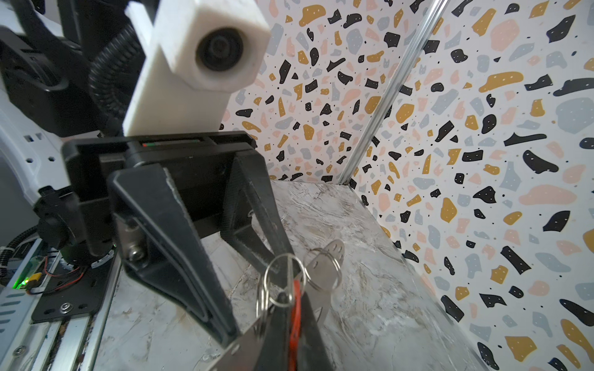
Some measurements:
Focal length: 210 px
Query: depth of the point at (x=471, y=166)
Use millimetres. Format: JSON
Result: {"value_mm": 541}
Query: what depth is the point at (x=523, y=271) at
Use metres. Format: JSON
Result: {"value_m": 0.449}
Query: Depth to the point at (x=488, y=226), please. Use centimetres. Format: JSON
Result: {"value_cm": 50.5}
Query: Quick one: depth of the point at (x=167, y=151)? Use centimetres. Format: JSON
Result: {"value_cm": 11.1}
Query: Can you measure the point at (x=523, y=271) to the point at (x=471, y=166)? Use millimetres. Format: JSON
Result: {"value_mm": 242}
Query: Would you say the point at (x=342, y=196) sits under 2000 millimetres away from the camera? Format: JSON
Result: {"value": true}
